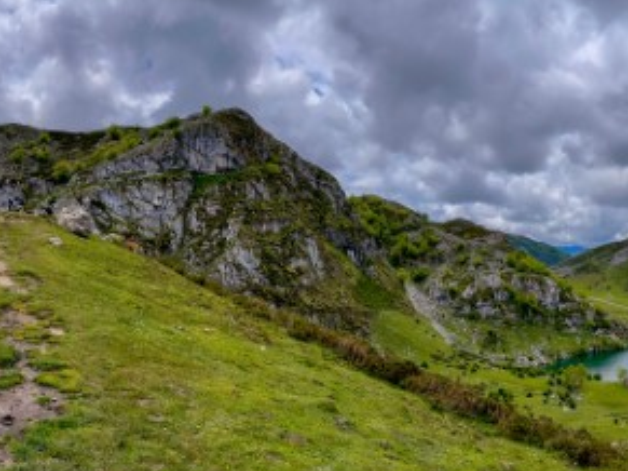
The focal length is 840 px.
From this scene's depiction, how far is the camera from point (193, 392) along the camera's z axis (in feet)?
97.6

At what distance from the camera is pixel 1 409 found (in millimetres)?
26757

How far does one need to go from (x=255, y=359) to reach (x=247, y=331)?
21.6 ft

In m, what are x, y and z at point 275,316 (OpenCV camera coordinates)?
(-2.16, 4.83, 50.50)

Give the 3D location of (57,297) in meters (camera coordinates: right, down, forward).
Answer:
(-11.94, 2.89, 40.58)

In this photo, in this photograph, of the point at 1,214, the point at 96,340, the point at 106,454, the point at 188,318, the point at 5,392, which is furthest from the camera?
the point at 1,214

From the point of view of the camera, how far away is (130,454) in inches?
927

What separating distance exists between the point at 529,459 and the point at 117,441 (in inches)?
572

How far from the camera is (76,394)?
28221mm

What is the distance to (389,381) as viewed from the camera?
130ft

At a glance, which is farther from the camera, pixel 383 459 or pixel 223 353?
pixel 223 353

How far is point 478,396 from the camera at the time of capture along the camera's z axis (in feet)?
120

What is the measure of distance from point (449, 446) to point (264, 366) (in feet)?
31.5

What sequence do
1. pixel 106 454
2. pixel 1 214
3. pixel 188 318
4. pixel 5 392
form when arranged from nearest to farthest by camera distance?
pixel 106 454 → pixel 5 392 → pixel 188 318 → pixel 1 214

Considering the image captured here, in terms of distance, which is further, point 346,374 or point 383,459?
point 346,374

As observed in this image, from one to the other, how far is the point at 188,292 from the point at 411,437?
945 inches

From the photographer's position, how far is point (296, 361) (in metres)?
39.3

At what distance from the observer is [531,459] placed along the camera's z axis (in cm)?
2993

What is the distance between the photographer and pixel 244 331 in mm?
43755

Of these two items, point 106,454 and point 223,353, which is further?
point 223,353

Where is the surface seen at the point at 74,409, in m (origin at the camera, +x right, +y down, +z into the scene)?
(-7.30, 5.36, 26.75)

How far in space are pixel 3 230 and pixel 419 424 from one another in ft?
113

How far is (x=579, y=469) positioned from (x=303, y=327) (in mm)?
20915
